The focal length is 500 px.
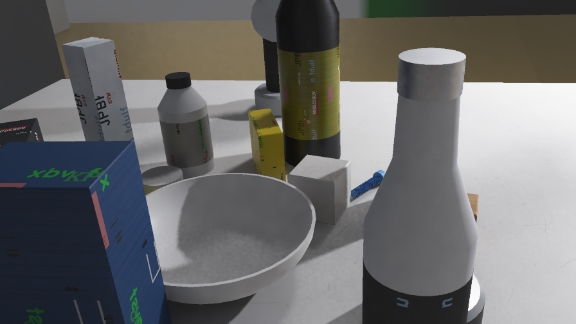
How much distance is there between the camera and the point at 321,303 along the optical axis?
42.1cm

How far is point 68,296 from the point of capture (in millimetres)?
300

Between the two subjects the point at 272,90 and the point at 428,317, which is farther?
the point at 272,90

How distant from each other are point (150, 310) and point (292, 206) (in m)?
0.192

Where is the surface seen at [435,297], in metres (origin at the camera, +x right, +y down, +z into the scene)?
(0.075, 0.069, 0.256)

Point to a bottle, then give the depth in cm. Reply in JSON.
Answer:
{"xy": [422, 204], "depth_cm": 24.4}

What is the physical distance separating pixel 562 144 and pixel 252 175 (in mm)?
427

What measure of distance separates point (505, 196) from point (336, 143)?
20.9cm

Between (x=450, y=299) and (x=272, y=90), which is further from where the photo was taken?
(x=272, y=90)

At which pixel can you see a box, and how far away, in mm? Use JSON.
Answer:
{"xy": [98, 89], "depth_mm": 565}

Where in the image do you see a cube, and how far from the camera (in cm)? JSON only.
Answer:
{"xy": [324, 185], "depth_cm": 50.8}

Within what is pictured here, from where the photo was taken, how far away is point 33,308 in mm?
307

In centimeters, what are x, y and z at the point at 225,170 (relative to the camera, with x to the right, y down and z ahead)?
(-8.1, 1.1, 65.3)

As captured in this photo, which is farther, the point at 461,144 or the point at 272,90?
the point at 272,90

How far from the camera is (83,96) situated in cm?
57.4

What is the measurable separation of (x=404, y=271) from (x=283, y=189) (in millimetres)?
265

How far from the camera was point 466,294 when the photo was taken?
0.879 ft

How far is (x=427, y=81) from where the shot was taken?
223 millimetres

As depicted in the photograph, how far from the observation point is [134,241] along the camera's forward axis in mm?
320

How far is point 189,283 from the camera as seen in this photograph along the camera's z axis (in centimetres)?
44.7

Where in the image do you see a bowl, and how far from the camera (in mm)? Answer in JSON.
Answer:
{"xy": [227, 234], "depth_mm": 511}
